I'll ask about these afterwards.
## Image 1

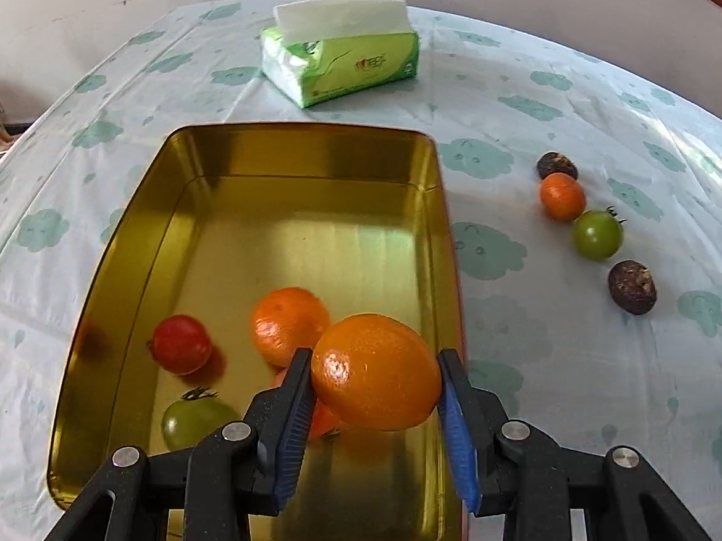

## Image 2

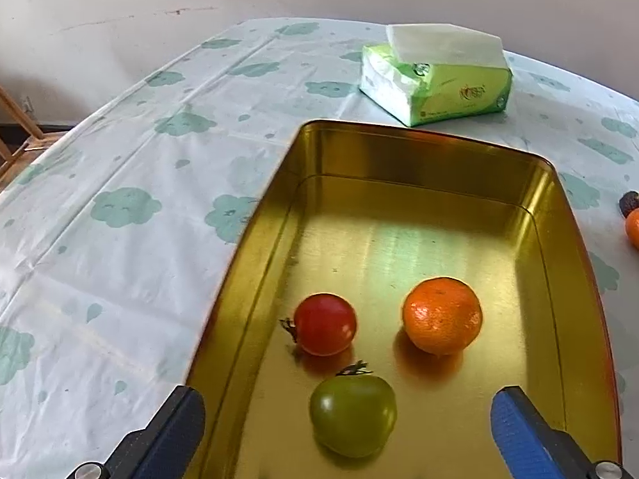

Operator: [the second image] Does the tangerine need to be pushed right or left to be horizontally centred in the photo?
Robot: left
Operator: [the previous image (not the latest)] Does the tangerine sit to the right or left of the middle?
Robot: right
